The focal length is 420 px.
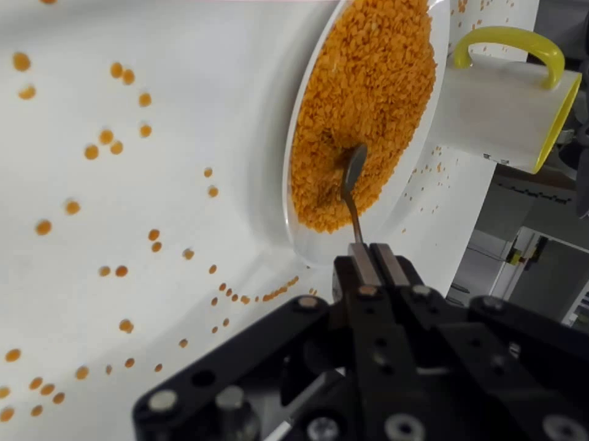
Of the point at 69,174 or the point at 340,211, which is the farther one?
the point at 340,211

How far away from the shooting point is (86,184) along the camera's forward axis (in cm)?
13.2

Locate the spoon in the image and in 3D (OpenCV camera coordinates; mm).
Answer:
(353, 172), at (35, -29, 250)

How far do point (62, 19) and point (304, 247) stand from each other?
16.3 centimetres

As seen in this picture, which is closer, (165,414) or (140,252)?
(165,414)

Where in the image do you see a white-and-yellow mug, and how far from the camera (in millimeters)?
(496, 106), 322 millimeters

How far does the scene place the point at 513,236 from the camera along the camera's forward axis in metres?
2.14

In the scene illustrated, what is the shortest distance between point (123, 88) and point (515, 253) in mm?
2436

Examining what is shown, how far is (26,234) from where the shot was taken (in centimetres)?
12.3

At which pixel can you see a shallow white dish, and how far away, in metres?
(317,247), 0.263 metres

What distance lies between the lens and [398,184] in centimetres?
33.0

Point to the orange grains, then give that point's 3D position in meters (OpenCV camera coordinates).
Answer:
[385,68], at (0.051, -0.085, 0.236)

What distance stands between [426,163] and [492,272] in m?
1.97

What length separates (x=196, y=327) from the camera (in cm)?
21.1

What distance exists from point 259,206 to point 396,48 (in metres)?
0.12

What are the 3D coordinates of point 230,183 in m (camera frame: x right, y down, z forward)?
(-0.029, -0.017, 0.189)

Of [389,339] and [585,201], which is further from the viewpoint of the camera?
[585,201]

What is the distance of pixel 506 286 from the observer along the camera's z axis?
7.910ft

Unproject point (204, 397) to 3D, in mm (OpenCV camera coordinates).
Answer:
(-18, 36, 84)

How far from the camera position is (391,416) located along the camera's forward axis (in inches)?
2.90

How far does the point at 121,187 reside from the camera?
0.469 feet
